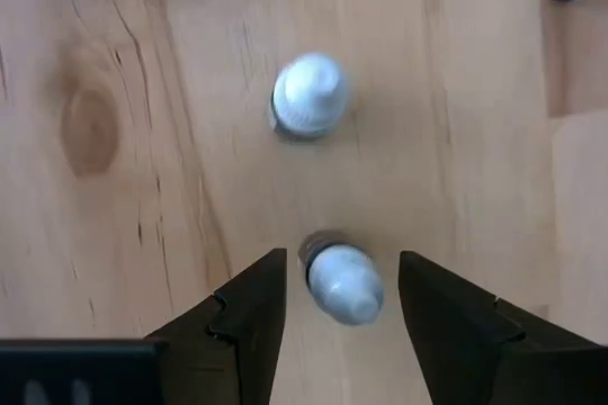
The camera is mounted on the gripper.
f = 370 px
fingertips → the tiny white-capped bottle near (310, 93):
0.056 m
